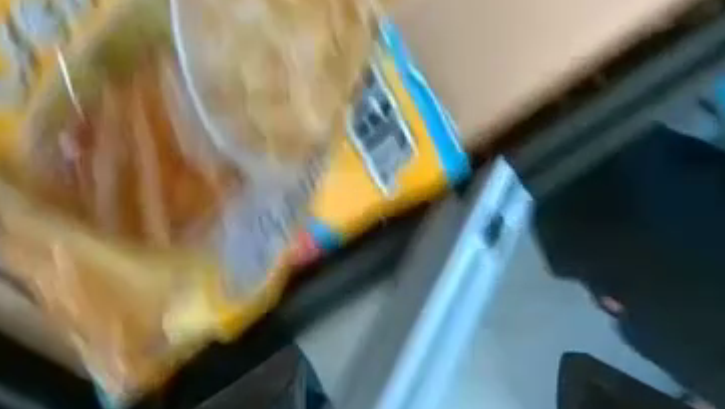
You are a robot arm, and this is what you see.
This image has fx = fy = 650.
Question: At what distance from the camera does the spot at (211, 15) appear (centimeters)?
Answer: 14.4 cm.

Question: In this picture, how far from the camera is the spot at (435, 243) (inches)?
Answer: 7.7 in.

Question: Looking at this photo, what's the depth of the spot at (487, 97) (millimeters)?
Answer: 194 mm.

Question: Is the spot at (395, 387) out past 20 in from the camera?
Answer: Nope.

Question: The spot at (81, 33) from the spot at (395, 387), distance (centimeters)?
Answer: 11.4 cm.

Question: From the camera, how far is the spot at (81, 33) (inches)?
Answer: 5.6 in.

